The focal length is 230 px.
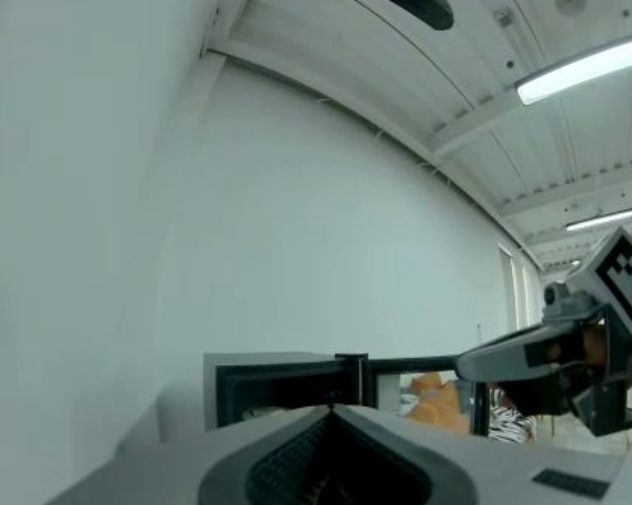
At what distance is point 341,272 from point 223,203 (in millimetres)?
689

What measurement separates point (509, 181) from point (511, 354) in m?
3.196

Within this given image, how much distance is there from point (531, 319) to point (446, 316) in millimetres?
3003

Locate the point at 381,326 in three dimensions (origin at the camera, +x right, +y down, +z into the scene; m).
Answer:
(0.388, 0.436, 1.267)

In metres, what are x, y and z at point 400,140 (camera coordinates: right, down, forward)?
(0.712, -0.996, 1.866)

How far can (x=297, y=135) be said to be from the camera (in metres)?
1.405

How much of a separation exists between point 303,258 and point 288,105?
1072 millimetres

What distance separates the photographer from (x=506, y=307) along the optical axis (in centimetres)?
238.4

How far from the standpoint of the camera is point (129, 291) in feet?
2.301

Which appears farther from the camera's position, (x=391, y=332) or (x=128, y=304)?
(x=391, y=332)

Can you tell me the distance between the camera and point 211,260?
3.045ft

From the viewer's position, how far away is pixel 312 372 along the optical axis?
502mm

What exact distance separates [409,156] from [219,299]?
2028mm

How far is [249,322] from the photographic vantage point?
92.3 centimetres

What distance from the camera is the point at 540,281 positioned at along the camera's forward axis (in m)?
3.723

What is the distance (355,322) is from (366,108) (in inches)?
61.39

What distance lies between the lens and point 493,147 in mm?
1888

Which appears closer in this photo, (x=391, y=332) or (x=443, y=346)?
(x=391, y=332)

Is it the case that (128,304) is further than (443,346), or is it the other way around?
(443,346)

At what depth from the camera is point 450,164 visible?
2.159m

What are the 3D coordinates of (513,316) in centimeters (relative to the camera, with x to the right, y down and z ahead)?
(275.6, 78.5, 245.8)

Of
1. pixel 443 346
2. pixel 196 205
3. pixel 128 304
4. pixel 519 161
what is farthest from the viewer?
pixel 519 161

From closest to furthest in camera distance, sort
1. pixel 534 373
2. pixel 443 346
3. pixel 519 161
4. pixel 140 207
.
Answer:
pixel 534 373 < pixel 140 207 < pixel 443 346 < pixel 519 161
